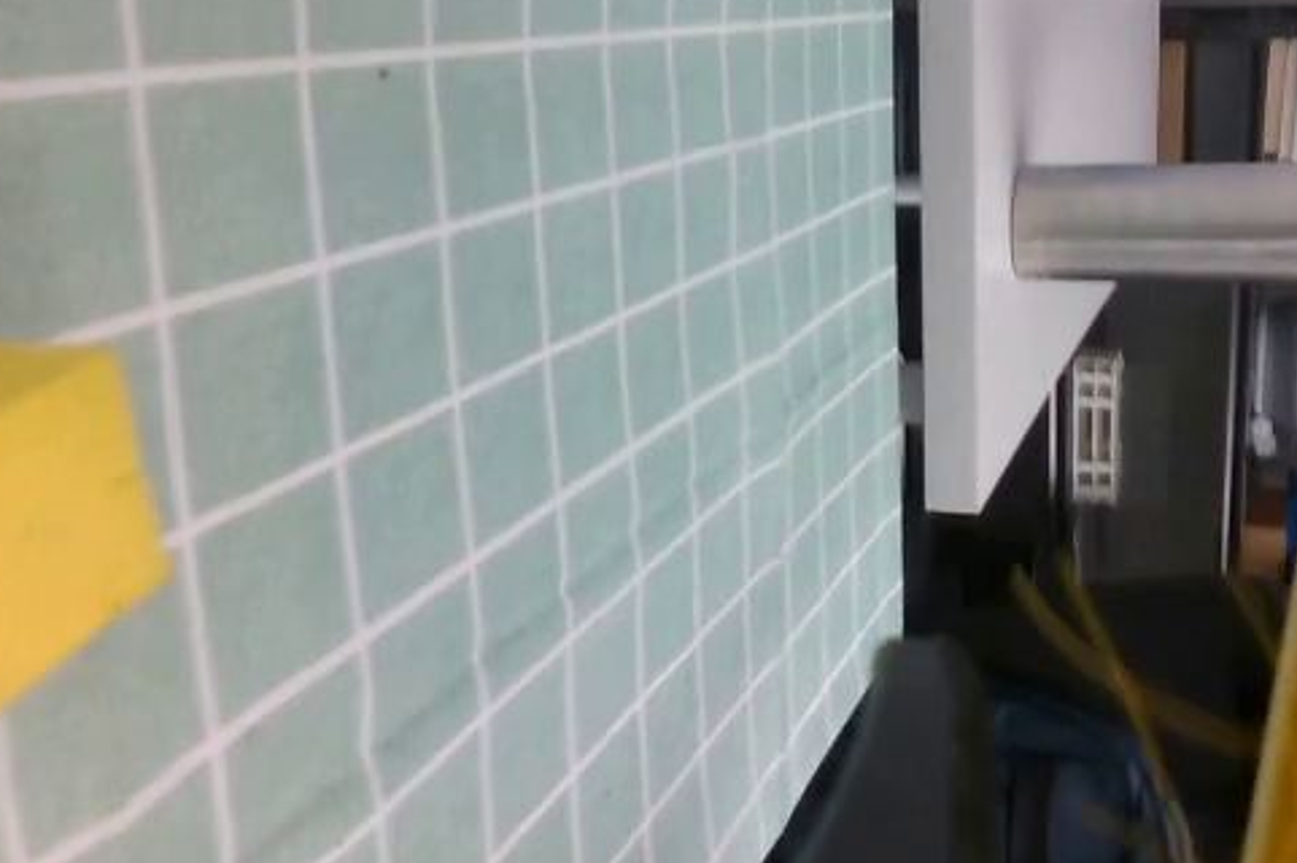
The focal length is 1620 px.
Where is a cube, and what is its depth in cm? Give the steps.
Location: (39, 516)
Edges: (64, 346), (64, 662)
Apparent span = 662 − 346 = 316 px
Real span ≈ 4.1 cm
Distance = focal length × real span / apparent span = 1620 × 4.1 / 316 = 21.0 cm
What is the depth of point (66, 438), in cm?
21.1
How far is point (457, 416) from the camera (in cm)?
37.3
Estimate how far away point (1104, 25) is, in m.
1.426
